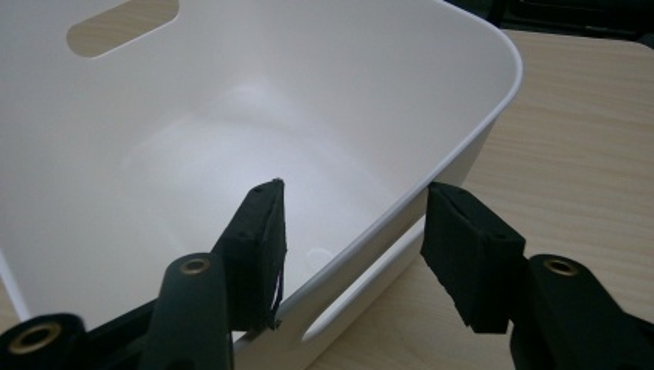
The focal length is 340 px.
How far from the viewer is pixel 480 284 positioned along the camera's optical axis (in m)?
0.072

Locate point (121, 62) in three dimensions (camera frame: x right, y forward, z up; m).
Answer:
(-0.171, 0.277, 0.102)

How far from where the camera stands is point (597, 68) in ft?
1.097

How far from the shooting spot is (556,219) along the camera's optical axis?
247 mm

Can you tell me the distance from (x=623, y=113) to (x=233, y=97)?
1.180 ft

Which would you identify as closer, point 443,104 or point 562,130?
point 443,104

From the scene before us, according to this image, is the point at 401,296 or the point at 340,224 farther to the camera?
the point at 340,224

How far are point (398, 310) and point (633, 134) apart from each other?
0.847 ft

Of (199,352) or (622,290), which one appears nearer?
(199,352)

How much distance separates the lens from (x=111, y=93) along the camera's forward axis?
281mm

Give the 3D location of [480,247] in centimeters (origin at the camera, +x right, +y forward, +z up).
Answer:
(3.3, 7.1, -1.3)

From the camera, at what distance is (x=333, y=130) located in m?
0.285

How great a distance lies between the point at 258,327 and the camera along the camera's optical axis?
7.6 centimetres

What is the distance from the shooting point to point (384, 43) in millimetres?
218

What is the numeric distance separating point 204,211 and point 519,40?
37.2 cm

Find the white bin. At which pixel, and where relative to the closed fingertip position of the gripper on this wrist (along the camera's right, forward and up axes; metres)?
(471, 47), offset (0.068, 0.065, 0.080)

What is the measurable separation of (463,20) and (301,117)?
0.160 m

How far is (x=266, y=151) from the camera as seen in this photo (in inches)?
11.39
